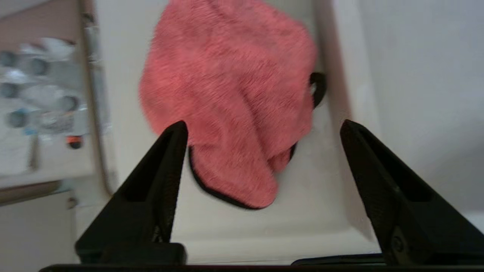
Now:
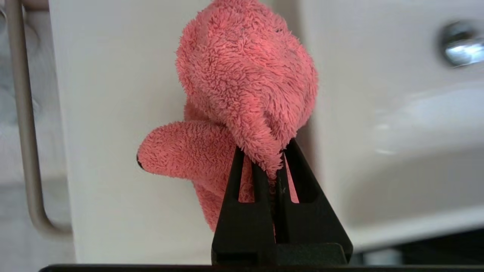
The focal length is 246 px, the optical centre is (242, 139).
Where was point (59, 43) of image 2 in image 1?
[104, 28]
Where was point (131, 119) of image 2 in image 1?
hidden
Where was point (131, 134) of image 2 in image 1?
hidden
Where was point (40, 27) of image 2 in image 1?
[94, 19]
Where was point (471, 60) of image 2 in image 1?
out of view
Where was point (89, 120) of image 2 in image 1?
[129, 96]
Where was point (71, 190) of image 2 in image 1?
[119, 160]
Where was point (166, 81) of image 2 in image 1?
hidden
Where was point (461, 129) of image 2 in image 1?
out of view
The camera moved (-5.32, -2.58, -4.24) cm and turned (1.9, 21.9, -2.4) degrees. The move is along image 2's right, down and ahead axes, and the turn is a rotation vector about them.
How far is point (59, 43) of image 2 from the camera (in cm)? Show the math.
In image 1: (104, 28)
Lens distortion: small
Corrected for the turn = (104, 28) rotated by (-1.9, -21.9, 2.4) degrees = (-51, -12)
Parallax in x = -51 − 59 = -110 px
Pixels from centre = -51 − 242 = -293 px
Depth = (focal length × move right − pixels from centre × move ahead) / parallax = (246 × (-5.32) − (-293) × (-4.24)) / (-110) = (-1308.72 − 1242.32) / (-110) = -2551.04 / (-110) = 23.2 cm
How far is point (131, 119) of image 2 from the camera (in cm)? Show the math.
In image 1: hidden, so can't triangulate
Depth ≈ 24.3 cm
